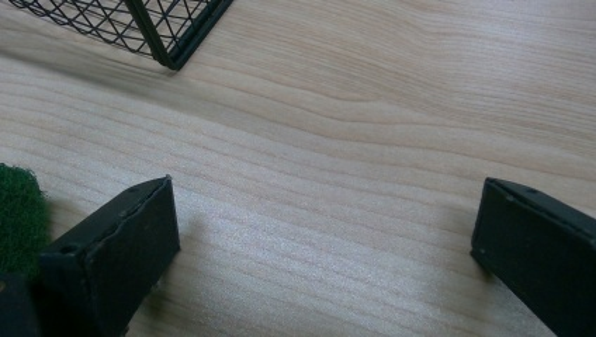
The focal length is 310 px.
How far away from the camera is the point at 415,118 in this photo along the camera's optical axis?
0.12 metres

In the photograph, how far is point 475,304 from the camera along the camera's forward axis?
88 mm

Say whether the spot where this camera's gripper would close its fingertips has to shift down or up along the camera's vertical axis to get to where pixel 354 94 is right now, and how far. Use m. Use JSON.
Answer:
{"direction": "up", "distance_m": 0.036}

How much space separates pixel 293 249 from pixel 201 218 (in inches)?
1.25

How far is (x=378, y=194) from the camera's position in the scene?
0.10m

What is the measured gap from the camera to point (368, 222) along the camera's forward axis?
0.325 feet

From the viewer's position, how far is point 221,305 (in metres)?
0.09

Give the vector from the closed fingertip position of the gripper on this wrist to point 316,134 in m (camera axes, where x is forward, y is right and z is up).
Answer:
(0.002, -0.002, 0.019)

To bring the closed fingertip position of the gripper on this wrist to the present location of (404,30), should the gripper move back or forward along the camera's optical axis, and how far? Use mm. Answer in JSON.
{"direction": "forward", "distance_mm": 27}

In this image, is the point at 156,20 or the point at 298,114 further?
the point at 156,20

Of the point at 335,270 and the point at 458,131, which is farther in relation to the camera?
the point at 458,131

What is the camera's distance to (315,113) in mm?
119

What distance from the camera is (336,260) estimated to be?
0.308 feet

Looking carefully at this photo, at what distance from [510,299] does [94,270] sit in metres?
0.11

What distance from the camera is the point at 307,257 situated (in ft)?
0.31

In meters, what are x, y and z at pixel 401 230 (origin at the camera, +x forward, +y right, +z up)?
(0.098, 0.033, -0.020)

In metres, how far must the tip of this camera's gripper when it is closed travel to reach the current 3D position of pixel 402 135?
0.04

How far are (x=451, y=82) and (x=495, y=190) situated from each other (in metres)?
0.07

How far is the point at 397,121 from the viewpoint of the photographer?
0.12 m

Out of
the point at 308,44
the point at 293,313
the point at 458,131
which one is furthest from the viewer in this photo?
the point at 308,44

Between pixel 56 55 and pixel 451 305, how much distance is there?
18.2cm

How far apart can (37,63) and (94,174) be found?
0.07m

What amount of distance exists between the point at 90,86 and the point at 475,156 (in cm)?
15.4

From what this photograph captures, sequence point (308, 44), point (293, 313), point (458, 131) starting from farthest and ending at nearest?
point (308, 44) → point (458, 131) → point (293, 313)

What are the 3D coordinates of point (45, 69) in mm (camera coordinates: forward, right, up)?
(131, -109, 43)

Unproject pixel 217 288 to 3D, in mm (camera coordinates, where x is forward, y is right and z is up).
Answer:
(90, -24, -36)
